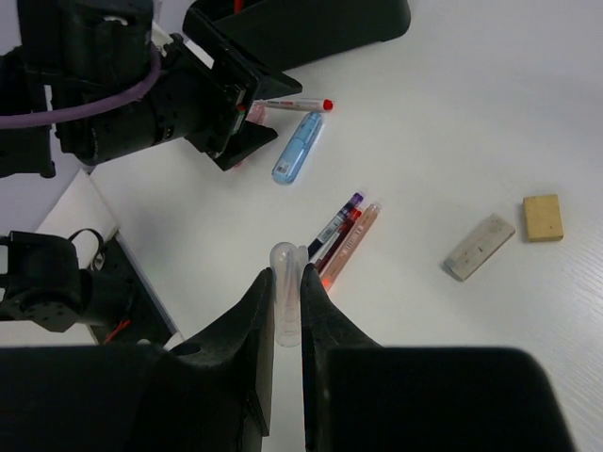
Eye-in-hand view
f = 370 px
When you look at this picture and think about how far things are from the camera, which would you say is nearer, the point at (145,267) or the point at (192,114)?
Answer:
The point at (192,114)
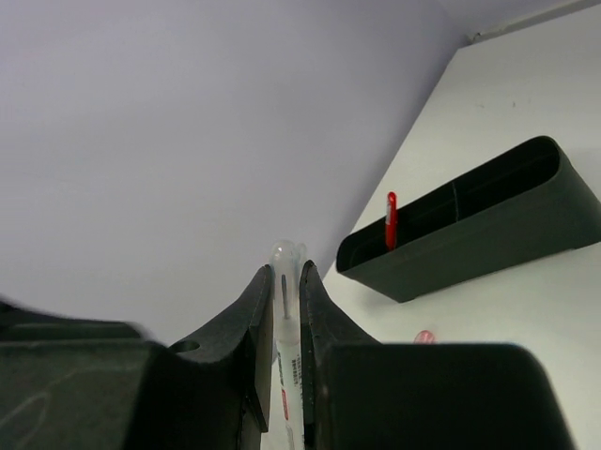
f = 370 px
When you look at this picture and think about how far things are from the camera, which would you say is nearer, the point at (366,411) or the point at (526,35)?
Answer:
The point at (366,411)
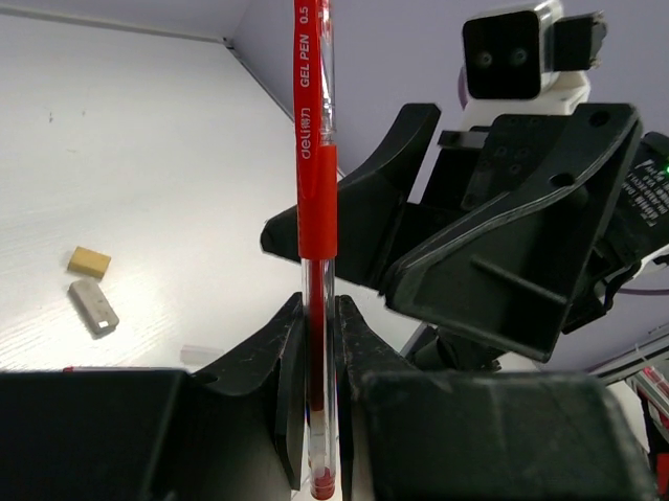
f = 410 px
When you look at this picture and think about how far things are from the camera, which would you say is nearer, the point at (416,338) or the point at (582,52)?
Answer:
The point at (582,52)
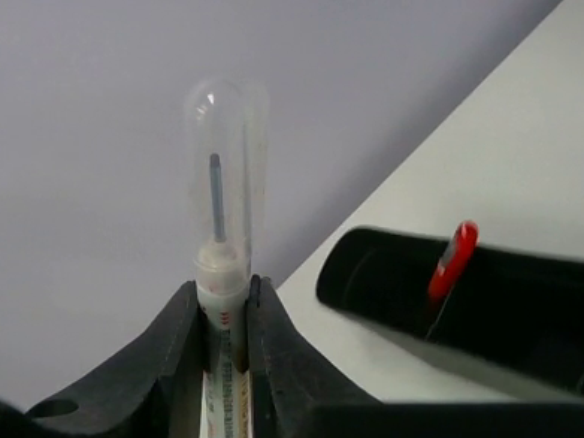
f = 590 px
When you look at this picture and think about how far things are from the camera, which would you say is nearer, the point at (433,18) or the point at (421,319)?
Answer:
The point at (421,319)
